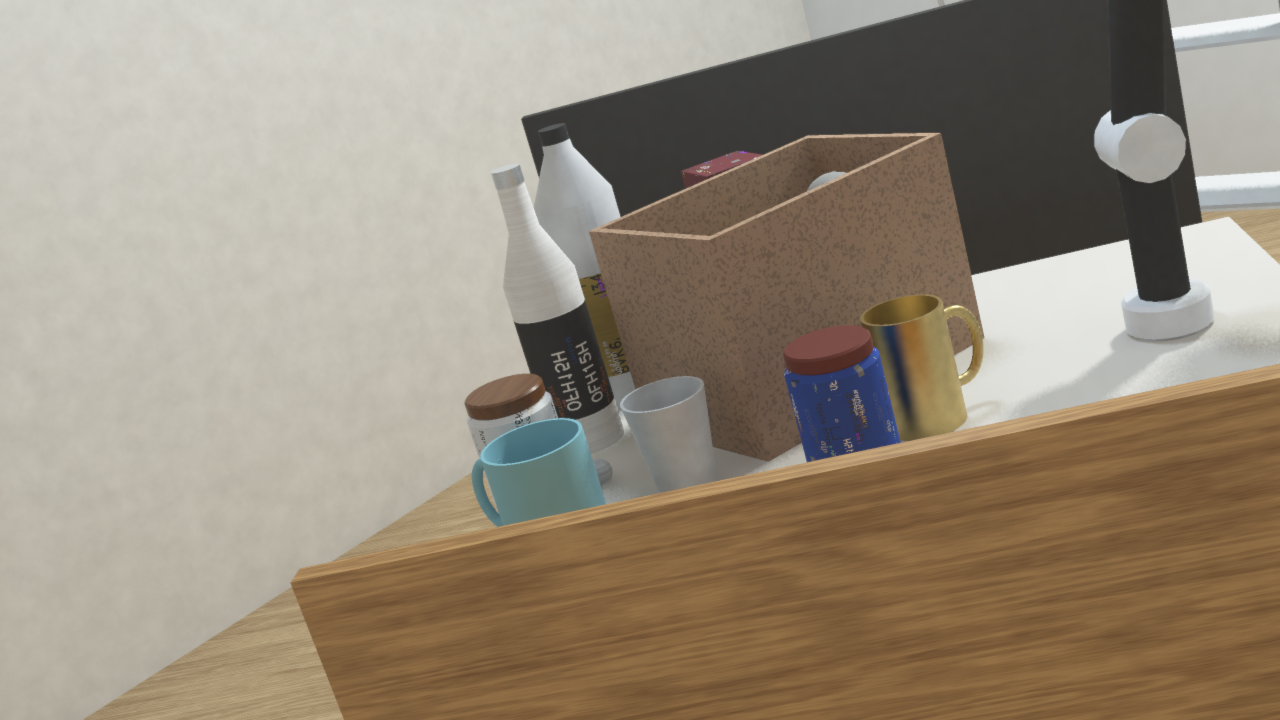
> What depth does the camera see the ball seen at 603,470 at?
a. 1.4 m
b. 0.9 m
a
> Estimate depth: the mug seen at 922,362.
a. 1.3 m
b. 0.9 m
a
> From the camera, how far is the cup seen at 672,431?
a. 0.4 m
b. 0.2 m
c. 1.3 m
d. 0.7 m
c
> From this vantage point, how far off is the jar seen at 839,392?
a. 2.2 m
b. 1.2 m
b
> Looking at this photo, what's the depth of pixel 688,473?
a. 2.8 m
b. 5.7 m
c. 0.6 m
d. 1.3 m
d
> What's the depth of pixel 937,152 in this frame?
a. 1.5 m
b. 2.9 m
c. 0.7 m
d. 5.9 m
a
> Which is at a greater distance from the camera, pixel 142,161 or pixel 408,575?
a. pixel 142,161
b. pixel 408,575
a
